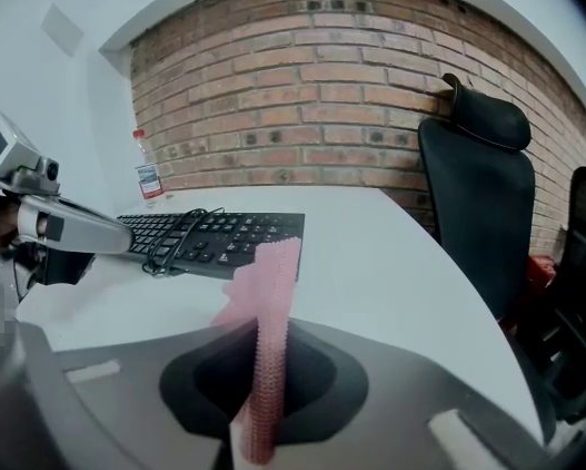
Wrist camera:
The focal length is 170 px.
Ranking pixel <138, 306> and pixel <268, 180> by depth, the farther comes out as pixel <268, 180>.
The distance from pixel <138, 306> to pixel <245, 186> is 19.2 inches.
The direct distance between pixel <206, 134> and pixel <277, 119> works out to 9.7 inches.
The real-world distance between pixel <297, 348> and pixel <157, 333> is approximately 4.8 inches.
With pixel <297, 348> set to zero depth, pixel <157, 333> sits at 1.1 inches.
The distance between the lens and pixel <277, 119> is 17.1 inches.
Looking through the camera, pixel <206, 134> is about 18.4 inches away.
